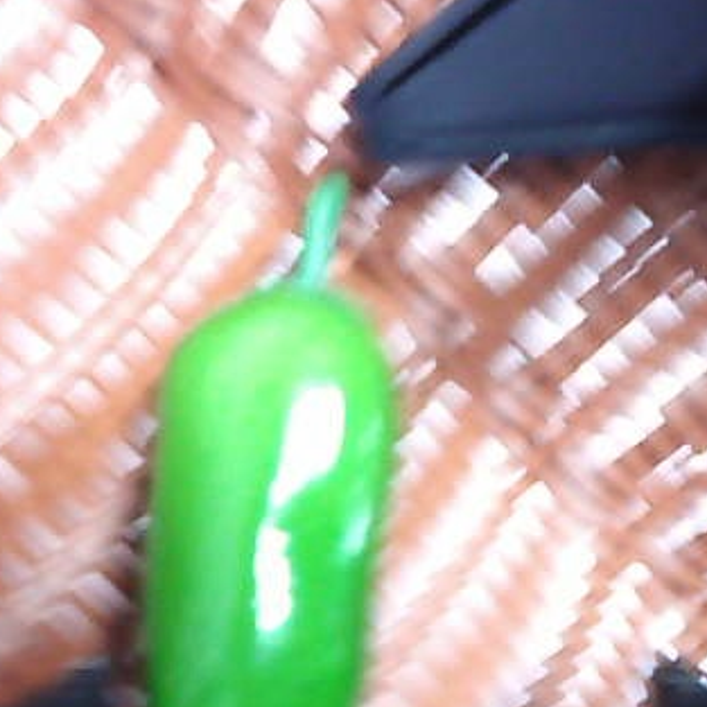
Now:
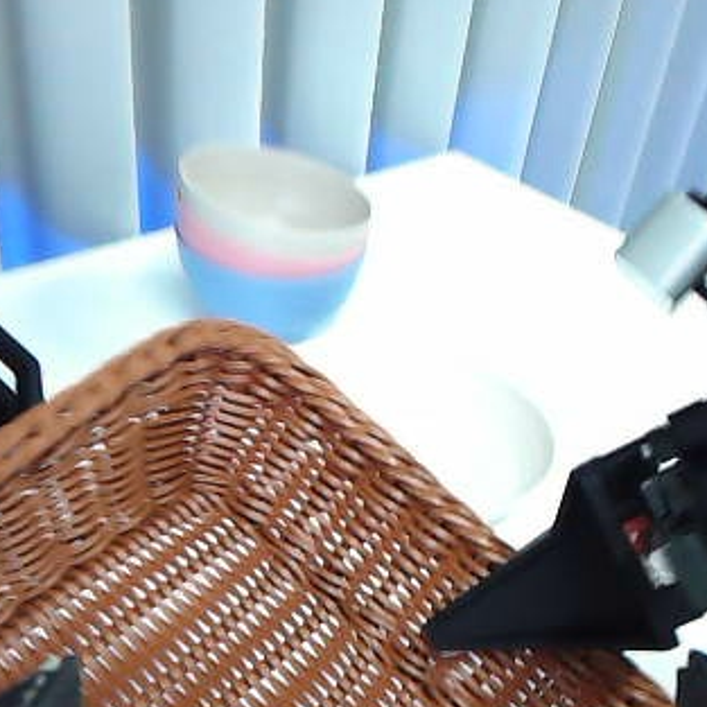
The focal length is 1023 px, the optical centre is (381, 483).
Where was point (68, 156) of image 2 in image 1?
out of view
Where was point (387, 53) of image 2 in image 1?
out of view
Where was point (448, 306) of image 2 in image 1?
out of view
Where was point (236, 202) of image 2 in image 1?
out of view
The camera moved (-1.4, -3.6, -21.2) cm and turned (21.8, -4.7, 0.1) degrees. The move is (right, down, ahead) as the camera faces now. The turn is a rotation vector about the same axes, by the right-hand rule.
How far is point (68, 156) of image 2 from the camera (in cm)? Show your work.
Match in image 1: out of view, so can't triangulate
Depth ≈ 82.8 cm
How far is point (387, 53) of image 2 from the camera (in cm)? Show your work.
Match in image 1: out of view, so can't triangulate
Depth ≈ 100.1 cm
